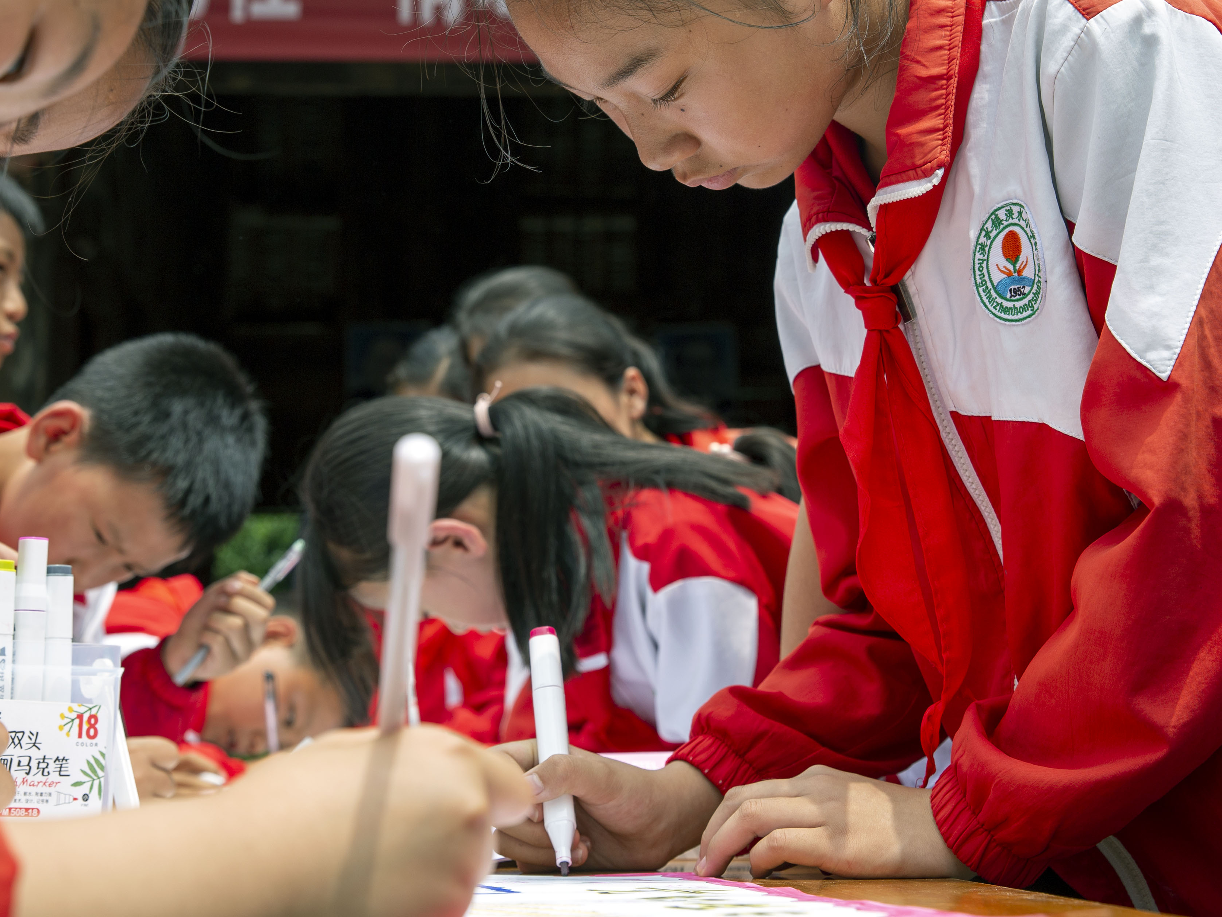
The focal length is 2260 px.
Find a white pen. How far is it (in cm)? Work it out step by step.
Pixel: (405, 572)
Endpoints: (385, 734), (421, 434)
Size in the image = √((421 − 385)² + (734 − 434)²) = 302 px
Actual size ≈ 8.8 cm
Distance from the camera = focal length × actual size ÷ size in the image = 2260 × 8.8 ÷ 302 = 65.9 cm
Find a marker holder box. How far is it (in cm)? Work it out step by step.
Pixel: (63, 740)
Endpoints: (38, 819), (93, 647)
Size in the image = √((93 − 38)² + (819 − 647)²) = 181 px
Actual size ≈ 8.3 cm
Distance from the camera = focal length × actual size ÷ size in the image = 2260 × 8.3 ÷ 181 = 103.6 cm
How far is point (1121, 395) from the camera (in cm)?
94.8
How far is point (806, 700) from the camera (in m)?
1.167
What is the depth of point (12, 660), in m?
1.050
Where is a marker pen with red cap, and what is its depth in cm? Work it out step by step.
Pixel: (551, 736)
Endpoints: (543, 629), (563, 874)
Size in the image = √((563 − 543)² + (874 − 629)²) = 246 px
Actual size ≈ 12.6 cm
Distance from the camera = focal length × actual size ÷ size in the image = 2260 × 12.6 ÷ 246 = 115.8 cm
